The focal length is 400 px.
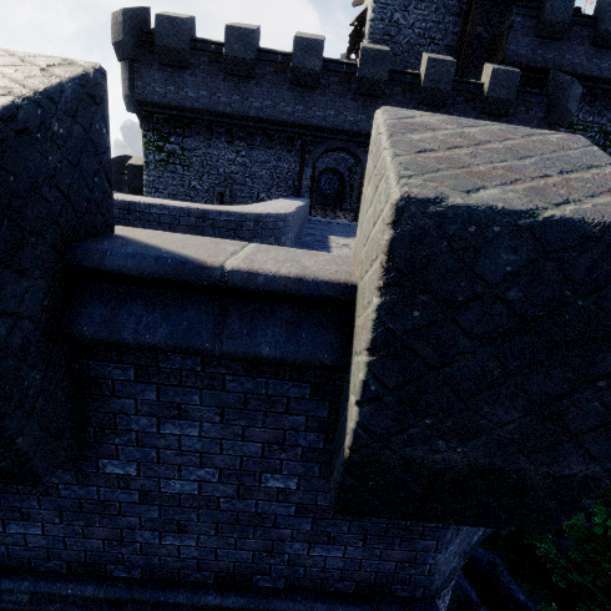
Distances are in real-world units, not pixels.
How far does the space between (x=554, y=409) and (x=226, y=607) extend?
109 inches

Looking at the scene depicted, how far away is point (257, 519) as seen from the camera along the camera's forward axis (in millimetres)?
2822

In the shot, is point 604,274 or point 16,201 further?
point 16,201

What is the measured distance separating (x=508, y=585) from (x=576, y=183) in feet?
43.5

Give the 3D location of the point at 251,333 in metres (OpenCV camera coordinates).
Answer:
(-0.31, 0.17, 2.30)

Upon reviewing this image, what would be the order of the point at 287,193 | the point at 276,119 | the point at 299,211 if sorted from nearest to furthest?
1. the point at 299,211
2. the point at 276,119
3. the point at 287,193

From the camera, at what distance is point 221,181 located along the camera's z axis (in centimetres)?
2122

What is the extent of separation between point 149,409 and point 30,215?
1282 millimetres

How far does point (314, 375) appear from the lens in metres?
2.50

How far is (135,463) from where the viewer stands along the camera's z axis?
2.71 metres

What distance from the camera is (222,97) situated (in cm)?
1975

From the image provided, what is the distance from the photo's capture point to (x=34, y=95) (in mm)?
2019

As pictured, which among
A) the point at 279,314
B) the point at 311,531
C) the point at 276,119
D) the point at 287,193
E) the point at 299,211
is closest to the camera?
the point at 279,314

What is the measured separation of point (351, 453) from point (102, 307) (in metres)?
1.60

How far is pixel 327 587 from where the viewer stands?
3.00 meters

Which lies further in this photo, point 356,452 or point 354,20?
point 354,20

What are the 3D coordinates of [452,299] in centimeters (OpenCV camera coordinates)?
(61, -2, 162)

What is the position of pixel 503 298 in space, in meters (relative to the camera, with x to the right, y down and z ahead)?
(0.82, -0.02, 1.61)

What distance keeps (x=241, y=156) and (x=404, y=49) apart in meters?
11.5

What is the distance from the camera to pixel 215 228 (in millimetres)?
6585

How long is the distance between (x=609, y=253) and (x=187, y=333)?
2.05 metres

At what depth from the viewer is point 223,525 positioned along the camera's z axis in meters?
2.84
